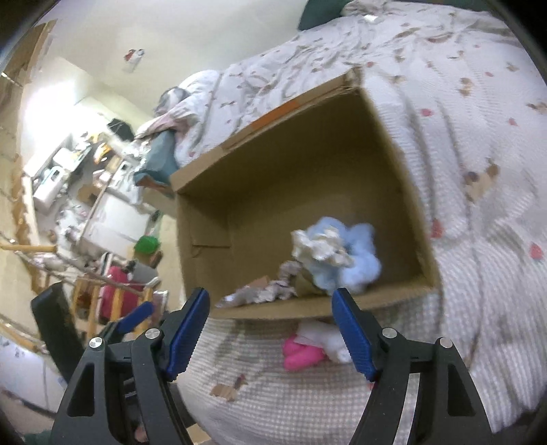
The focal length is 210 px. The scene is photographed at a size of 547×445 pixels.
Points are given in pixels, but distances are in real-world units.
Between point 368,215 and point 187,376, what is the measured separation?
0.403 m

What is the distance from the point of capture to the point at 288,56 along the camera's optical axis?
2.350 ft

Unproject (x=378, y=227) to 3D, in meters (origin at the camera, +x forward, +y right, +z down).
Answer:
(0.222, 0.123, -0.011)

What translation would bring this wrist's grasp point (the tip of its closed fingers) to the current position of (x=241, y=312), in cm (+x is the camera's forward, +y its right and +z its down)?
(9.9, -3.6, 4.9)

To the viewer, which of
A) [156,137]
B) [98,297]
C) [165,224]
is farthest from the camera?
[165,224]

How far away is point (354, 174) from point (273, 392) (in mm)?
298

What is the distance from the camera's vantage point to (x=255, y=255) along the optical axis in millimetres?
324

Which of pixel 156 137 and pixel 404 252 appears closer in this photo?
pixel 404 252

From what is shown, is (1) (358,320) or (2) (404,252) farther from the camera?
(2) (404,252)

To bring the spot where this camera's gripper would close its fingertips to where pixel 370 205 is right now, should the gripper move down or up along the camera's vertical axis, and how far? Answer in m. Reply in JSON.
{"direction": "up", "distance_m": 0.075}

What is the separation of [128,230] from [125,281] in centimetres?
95.2

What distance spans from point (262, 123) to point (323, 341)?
1.219ft

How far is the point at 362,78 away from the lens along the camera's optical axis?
0.144m

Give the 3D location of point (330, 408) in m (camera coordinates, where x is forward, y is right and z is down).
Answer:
(0.168, 0.064, 0.188)

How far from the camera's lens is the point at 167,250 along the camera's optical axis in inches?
72.09

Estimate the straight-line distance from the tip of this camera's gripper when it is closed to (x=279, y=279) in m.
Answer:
0.164

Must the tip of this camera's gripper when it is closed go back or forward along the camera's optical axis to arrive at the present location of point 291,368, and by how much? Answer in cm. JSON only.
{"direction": "forward", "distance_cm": 6.8}

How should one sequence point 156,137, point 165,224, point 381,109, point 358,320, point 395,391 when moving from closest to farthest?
point 395,391, point 358,320, point 381,109, point 156,137, point 165,224

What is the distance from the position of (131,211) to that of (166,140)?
232.6 cm

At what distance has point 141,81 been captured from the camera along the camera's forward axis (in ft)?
3.555

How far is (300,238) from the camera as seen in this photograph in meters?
0.174

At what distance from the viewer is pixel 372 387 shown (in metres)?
0.159

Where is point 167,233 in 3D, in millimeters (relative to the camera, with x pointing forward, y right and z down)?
(1998, -1092, -41)

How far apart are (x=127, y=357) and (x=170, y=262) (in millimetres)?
1813

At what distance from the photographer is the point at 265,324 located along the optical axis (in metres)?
0.267

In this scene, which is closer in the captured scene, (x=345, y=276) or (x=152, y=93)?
(x=345, y=276)

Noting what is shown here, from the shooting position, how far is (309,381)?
0.664ft
